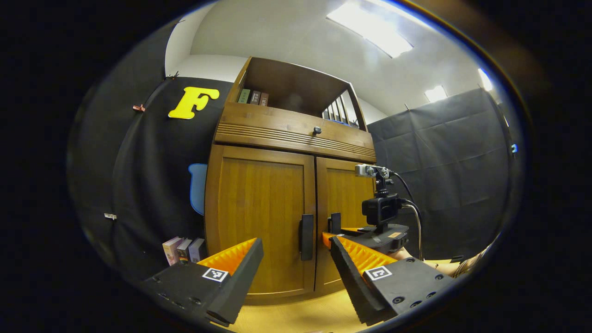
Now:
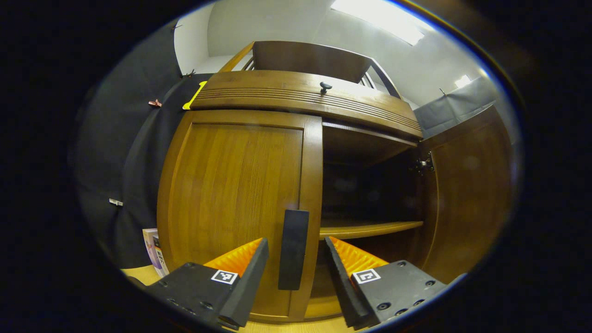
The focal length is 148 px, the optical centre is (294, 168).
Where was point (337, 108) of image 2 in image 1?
[325, 148]
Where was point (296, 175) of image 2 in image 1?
[301, 195]
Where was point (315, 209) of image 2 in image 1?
[312, 213]
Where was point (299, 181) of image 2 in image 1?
[303, 199]
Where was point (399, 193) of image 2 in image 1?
hidden
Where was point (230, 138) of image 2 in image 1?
[259, 172]
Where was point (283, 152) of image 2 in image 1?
[293, 182]
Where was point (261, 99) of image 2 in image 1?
[275, 140]
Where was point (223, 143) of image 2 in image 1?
[254, 175]
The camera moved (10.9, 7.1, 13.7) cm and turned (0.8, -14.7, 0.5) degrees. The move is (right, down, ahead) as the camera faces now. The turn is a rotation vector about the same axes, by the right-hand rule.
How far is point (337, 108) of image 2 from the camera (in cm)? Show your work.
Same point in image 1: (325, 148)
Lens distortion: too large to triangulate
Depth ≈ 25.7 cm
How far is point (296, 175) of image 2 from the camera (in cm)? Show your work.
Same point in image 1: (301, 195)
Lens distortion: small
Corrected for the turn = (301, 195) rotated by (-0.8, 14.7, -0.5) degrees = (341, 198)
Parallax in x = 341 − 296 = 45 px
Pixels from centre = 341 − 294 = 47 px
Depth = (focal length × move right − pixels from centre × move ahead) / parallax = (148 × 10.9 − 47 × 13.7) / 45 = (1613.2 − 643.9) / 45 = 969.3 / 45 = 21.5 cm
